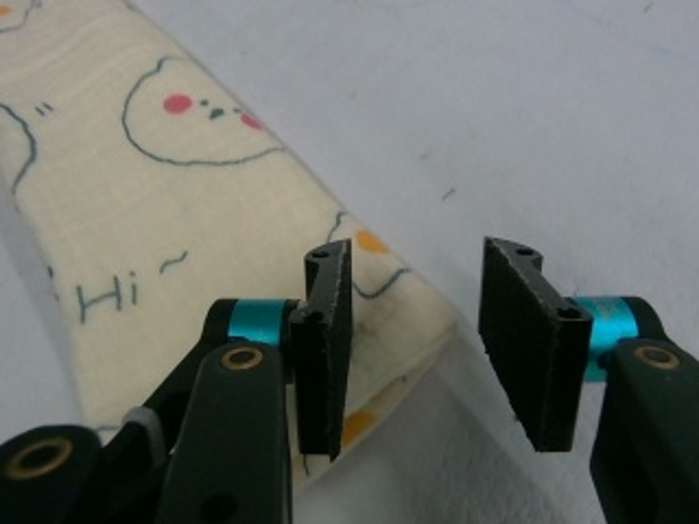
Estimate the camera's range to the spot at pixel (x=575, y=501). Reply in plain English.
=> Estimated at 9.3 cm.
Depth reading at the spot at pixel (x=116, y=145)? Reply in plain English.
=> It's roughly 13.6 cm from the lens.
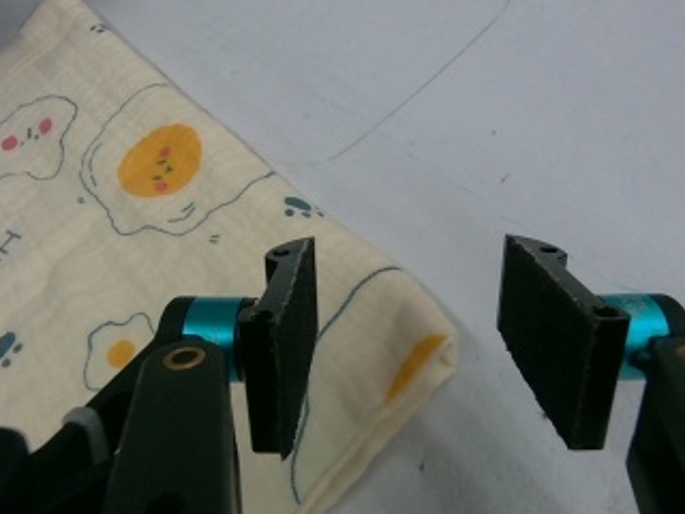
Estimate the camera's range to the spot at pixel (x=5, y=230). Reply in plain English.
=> Estimated at 20.3 cm.
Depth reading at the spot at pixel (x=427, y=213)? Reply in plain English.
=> It's roughly 16.2 cm from the lens.
